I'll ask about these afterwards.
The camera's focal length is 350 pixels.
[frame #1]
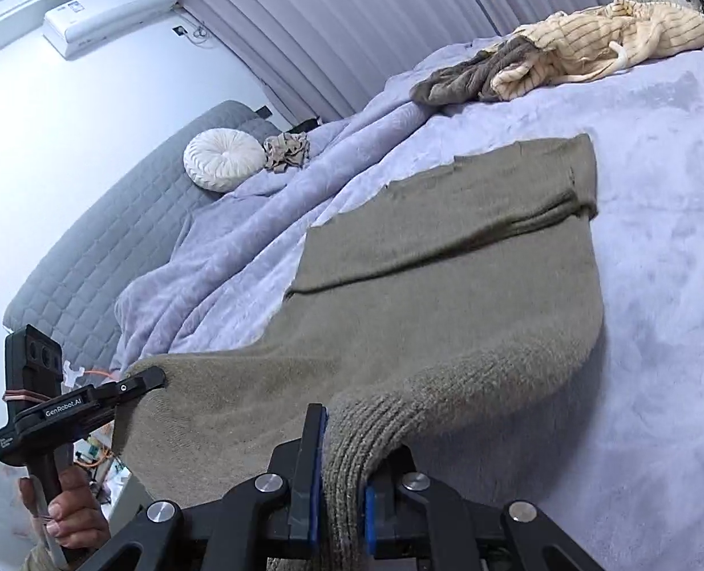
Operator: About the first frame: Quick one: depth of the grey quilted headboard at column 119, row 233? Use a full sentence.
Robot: The grey quilted headboard at column 119, row 233 appears at a camera distance of 44in.
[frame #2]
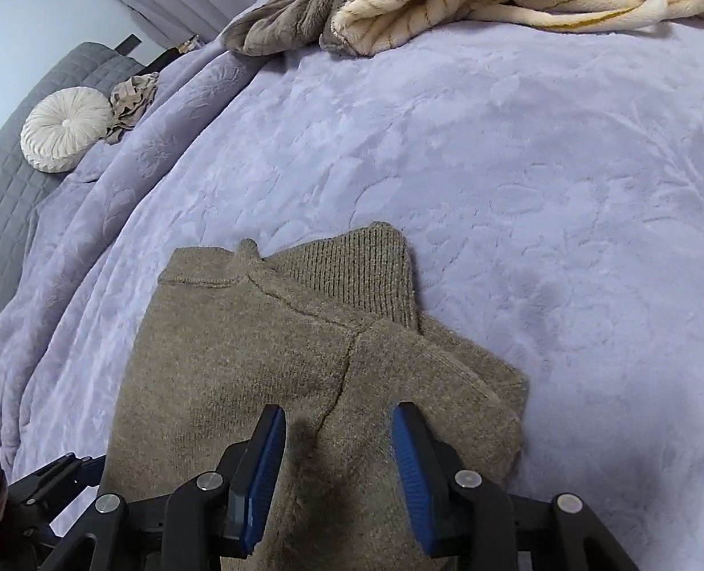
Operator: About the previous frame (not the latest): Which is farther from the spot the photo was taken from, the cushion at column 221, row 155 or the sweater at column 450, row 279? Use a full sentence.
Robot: Between the sweater at column 450, row 279 and the cushion at column 221, row 155, the one that lies farther from the camera is the cushion.
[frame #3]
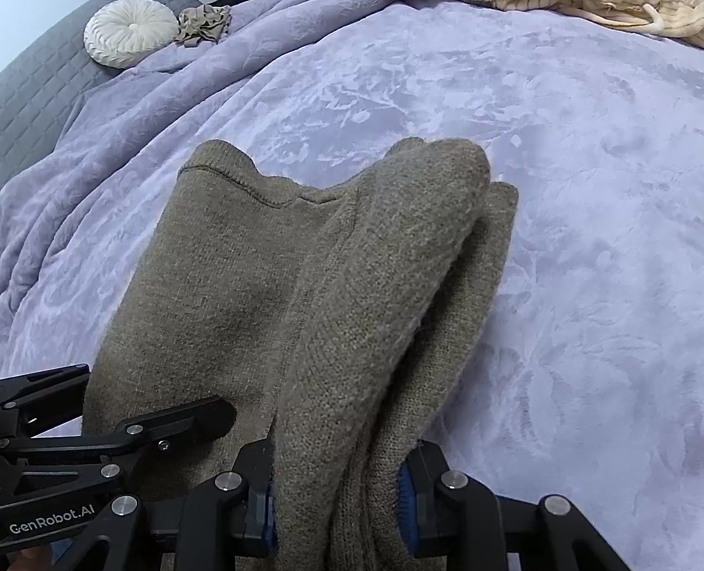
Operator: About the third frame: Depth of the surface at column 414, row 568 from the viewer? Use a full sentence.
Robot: Measured from the camera, the surface at column 414, row 568 is 3in away.
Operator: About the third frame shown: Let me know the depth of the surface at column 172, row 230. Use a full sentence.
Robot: Measured from the camera, the surface at column 172, row 230 is 7in away.
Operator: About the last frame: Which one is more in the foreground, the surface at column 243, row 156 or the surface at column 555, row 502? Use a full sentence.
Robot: Measured from the camera, the closer of the surface at column 243, row 156 and the surface at column 555, row 502 is the surface at column 555, row 502.
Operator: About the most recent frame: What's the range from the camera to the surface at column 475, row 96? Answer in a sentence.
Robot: The camera's distance to the surface at column 475, row 96 comes out to 11in.
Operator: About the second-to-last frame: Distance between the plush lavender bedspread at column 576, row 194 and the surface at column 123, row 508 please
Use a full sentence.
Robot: The plush lavender bedspread at column 576, row 194 and the surface at column 123, row 508 sit about 7in from each other.
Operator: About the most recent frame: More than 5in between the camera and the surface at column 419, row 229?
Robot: Nope.
